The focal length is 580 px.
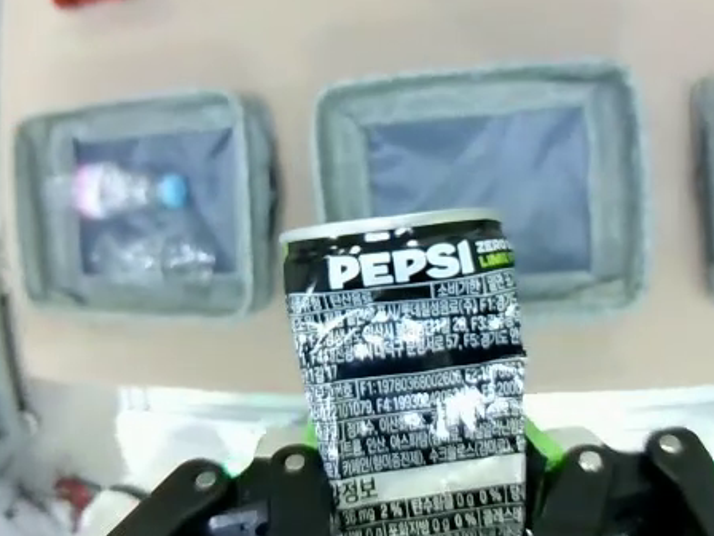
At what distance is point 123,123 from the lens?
1.974 feet

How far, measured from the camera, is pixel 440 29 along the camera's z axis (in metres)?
0.535

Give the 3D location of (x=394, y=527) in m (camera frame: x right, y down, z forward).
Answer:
(0.007, 0.052, 0.109)

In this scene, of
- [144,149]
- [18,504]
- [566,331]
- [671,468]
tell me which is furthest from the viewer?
[18,504]

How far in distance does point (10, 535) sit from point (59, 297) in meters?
2.095

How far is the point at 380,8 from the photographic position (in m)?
0.541

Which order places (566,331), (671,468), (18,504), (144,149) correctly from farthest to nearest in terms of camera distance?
(18,504) > (144,149) > (566,331) > (671,468)

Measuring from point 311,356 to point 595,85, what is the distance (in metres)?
0.484

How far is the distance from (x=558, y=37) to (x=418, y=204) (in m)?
0.217

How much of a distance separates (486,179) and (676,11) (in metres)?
0.266

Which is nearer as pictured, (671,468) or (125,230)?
(671,468)

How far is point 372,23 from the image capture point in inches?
21.49

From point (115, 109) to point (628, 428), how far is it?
0.736 meters

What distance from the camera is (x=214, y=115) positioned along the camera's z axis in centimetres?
58.1

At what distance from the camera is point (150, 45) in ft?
1.949

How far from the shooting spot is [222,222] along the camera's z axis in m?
0.605

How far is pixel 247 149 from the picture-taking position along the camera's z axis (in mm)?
520

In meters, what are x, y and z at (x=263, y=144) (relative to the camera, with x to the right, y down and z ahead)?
(-0.091, -0.120, 0.556)

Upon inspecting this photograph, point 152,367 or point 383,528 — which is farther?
point 152,367

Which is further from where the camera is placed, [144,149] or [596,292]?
[144,149]

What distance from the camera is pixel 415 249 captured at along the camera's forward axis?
106mm

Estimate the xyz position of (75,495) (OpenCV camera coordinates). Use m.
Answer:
(-1.014, 0.822, 1.828)
